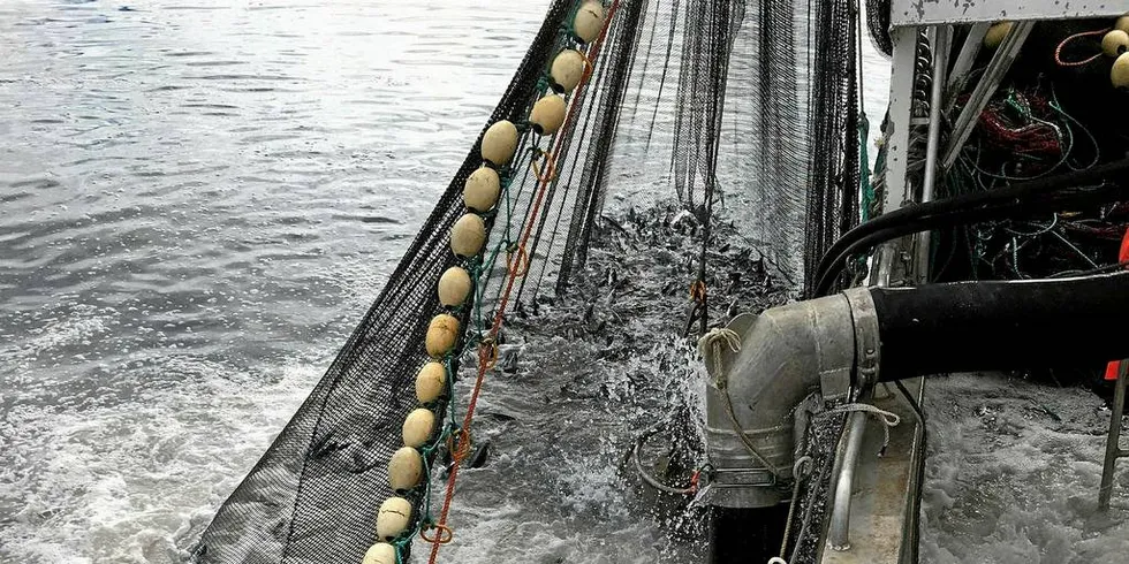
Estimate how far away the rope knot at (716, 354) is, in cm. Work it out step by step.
Endpoints: (719, 327), (719, 390)
Physical size ~ 19.1 cm
Apparent size = 390 - 327 = 63 px
Focal length ~ 890 px
Depth = focal length * physical size / apparent size = 890 * 19.1 / 63 = 269.8 cm
